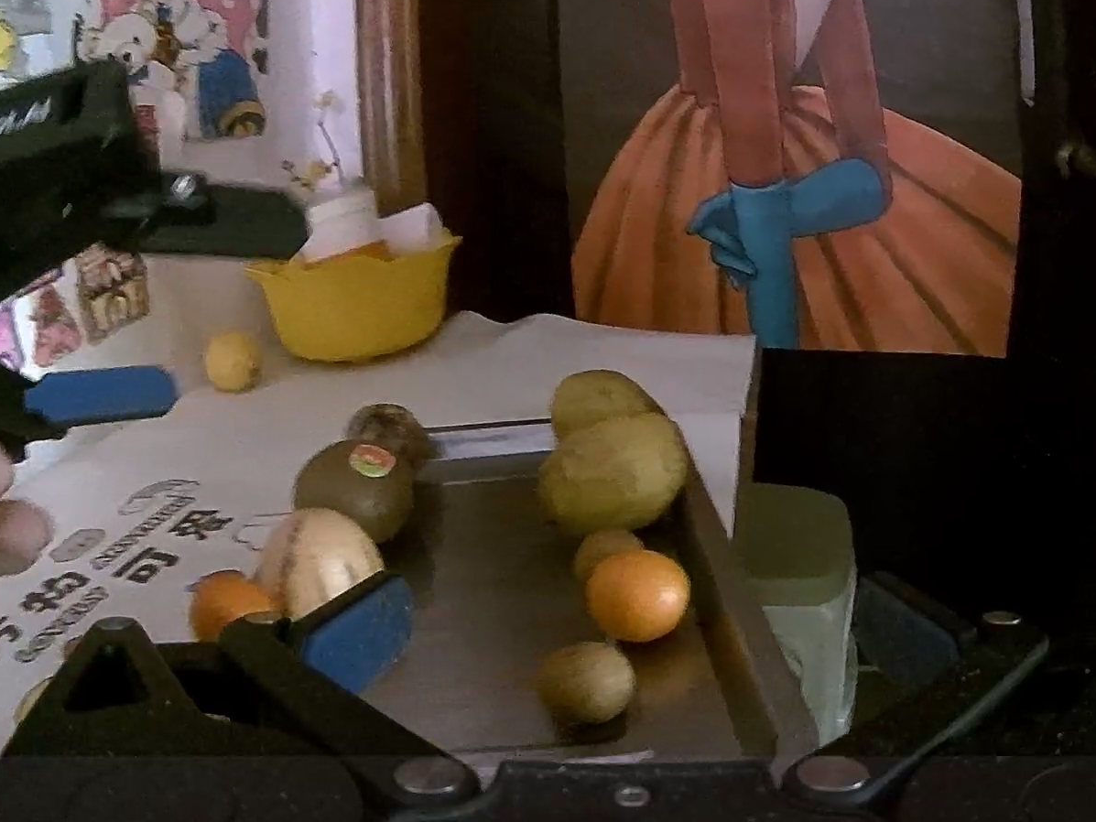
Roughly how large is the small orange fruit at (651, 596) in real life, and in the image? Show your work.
True span ≈ 3.6 cm
Edge pixels: (585, 596), (689, 596)
Span in the image = 689 − 585 = 104 px
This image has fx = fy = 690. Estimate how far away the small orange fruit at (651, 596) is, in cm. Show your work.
Distance from the camera = focal length × true span / span in the image = 690 × 3.6 / 104 = 23.9 cm
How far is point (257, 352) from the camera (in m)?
0.547
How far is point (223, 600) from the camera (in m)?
0.201
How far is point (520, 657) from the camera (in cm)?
23.3
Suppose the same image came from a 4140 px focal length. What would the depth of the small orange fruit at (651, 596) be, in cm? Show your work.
Distance from the camera = focal length × true span / span in the image = 4140 × 3.6 / 104 = 143.3 cm
